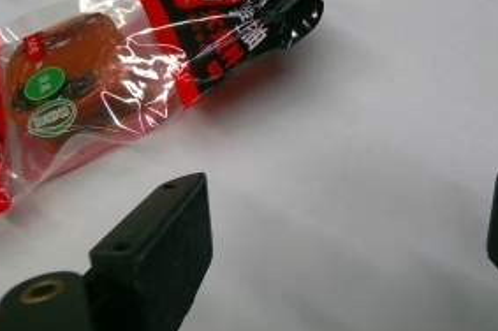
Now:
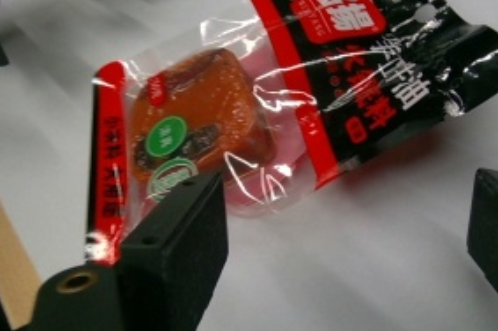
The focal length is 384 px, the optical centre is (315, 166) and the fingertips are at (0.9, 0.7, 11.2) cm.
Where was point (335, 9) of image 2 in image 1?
out of view
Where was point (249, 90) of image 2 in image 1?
[123, 45]
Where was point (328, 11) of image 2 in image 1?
out of view
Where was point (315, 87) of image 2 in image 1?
[183, 41]
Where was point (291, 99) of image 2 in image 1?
[160, 49]
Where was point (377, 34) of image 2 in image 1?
[235, 3]
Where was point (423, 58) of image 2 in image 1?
[265, 15]
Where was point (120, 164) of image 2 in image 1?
out of view
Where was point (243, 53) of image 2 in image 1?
[118, 17]
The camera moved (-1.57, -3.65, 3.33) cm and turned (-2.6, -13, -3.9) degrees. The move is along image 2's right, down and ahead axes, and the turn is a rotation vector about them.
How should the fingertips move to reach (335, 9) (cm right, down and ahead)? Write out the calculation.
In image 1: out of view, so can't triangulate
Depth ≈ 15.6 cm
Right of the camera = (x − centre x) × depth ÷ focal length = (335 − 315) × 15.6 ÷ 384 = 0.8 cm
Down from the camera = (y − centre y) × depth ÷ focal length = (9 − 166) × 15.6 ÷ 384 = -6.4 cm
Offset = (right, down, depth) − fingertips = (0.8, -6.4, 15.6) − (0.9, 0.7, 11.2) = (-0.1, -7.1, 4.4) cm
If I closed now, would that point be between the fingertips? no
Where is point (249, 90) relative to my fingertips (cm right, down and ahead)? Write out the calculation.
In image 1: (123, 45)
Lens distortion: small
Without the rotation = (123, 45) rotated by (2.6, 13, 3.9) degrees = (229, 27)
Disparity in y = 27 − 90 = -63 px
Pixels from centre = 27 − 166 = -139 px
Depth = (focal length × move down − pixels from centre × move ahead) ÷ disparity = (384 × (-3.65) − (-139) × 3.33) ÷ (-63) = (-1401.6 − (-462.87)) ÷ (-63) = -938.73 ÷ (-63) = 14.9 cm
Right of the camera = (x − centre x) × depth ÷ focal length = (249 − 315) × 14.9 ÷ 384 = -2.6 cm
Down from the camera = (y − centre y) × depth ÷ focal length = (90 − 166) × 14.9 ÷ 384 = -2.9 cm
Offset = (right, down, depth) − fingertips = (-2.6, -2.9, 14.9) − (0.9, 0.7, 11.2) = (-3.5, -3.6, 3.7) cm
If I closed now, would that point be between the fingertips? no
